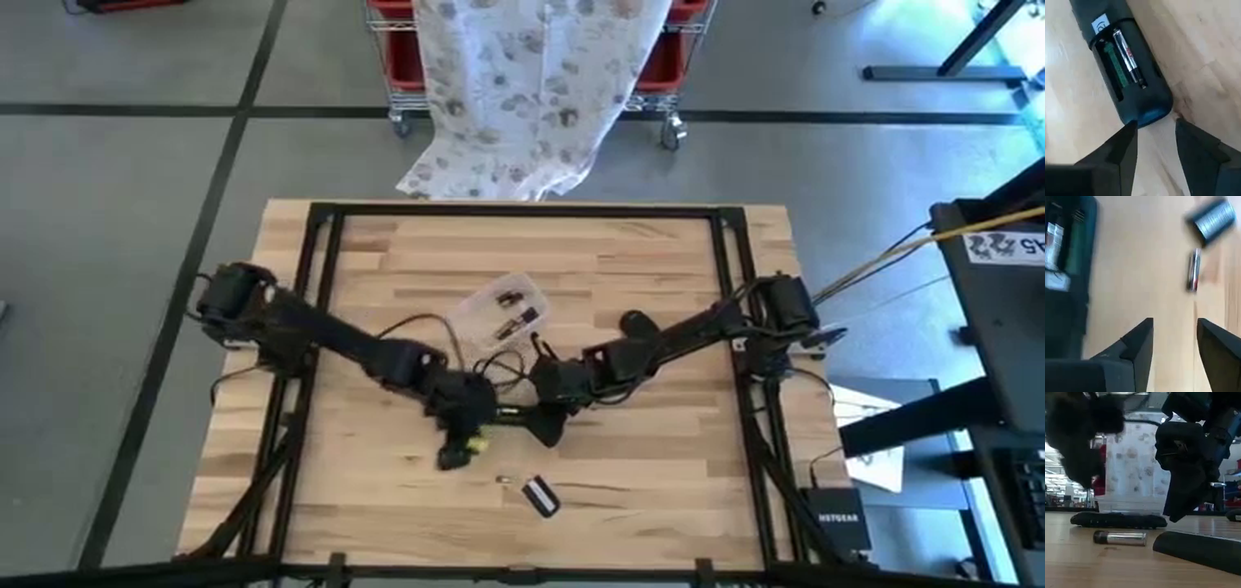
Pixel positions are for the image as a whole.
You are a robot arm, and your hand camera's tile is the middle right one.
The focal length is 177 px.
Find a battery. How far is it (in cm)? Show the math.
Pixel: (1193, 270)
Endpoints: (1191, 291), (1195, 249)
Span in the image = √((1195 - 1191)² + (291 - 249)²) = 42 px
Real span ≈ 4.6 cm
Depth = focal length · real span / span in the image = 177 · 4.6 / 42 = 19.4 cm
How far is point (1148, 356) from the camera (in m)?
0.06
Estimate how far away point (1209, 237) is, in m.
0.18
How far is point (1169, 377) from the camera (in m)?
0.17
